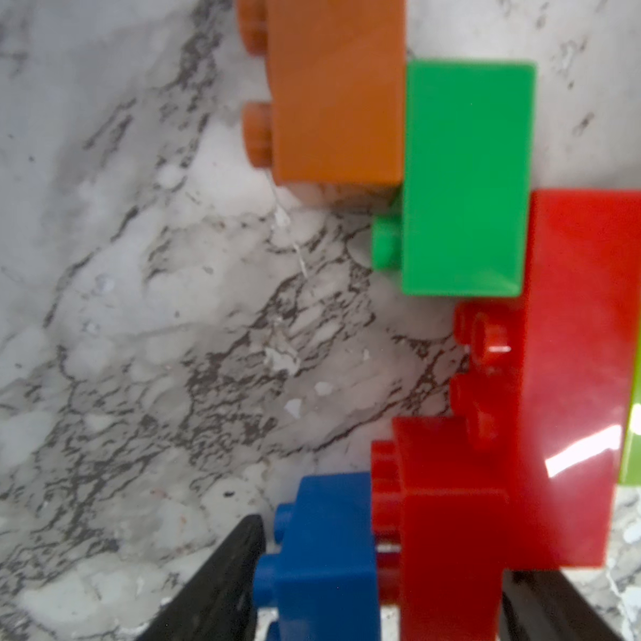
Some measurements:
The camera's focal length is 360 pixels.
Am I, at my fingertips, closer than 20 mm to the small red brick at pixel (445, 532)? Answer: no
